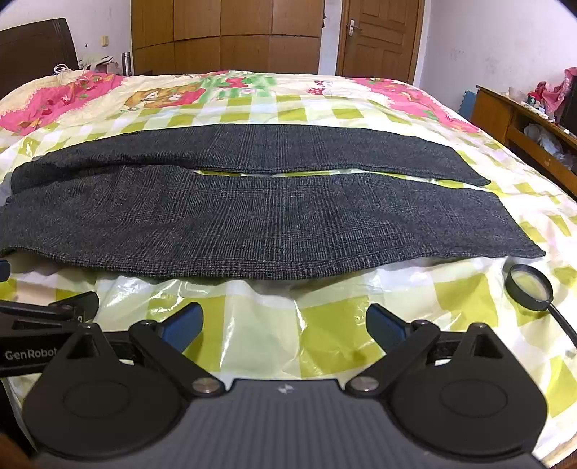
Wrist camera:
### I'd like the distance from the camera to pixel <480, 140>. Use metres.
0.551 metres

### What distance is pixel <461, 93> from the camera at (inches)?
67.3 inches

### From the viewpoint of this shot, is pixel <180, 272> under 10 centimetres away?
Nope

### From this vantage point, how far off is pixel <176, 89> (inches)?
28.9 inches

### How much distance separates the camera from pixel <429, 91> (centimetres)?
220.0 centimetres

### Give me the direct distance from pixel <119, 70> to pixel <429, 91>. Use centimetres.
283.1 centimetres

